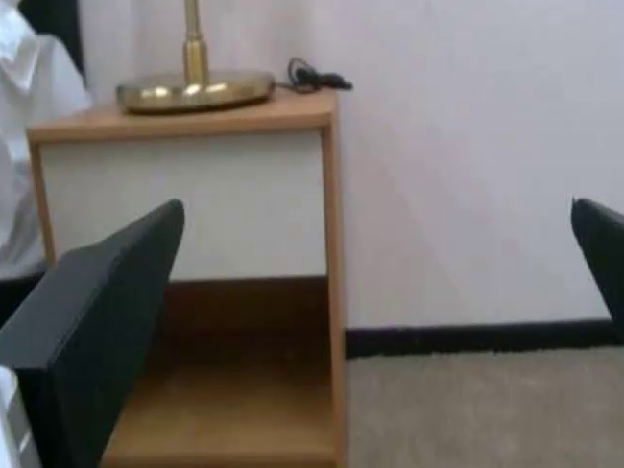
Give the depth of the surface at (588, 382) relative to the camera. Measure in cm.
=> ~87.0 cm
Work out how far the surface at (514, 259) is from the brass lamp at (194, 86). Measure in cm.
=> ~66.9 cm
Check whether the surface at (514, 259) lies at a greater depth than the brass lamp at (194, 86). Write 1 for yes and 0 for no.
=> 1
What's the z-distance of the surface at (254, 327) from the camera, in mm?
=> ~977 mm
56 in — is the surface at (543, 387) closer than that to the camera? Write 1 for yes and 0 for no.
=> 1
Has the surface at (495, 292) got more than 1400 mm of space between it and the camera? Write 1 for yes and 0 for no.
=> 0
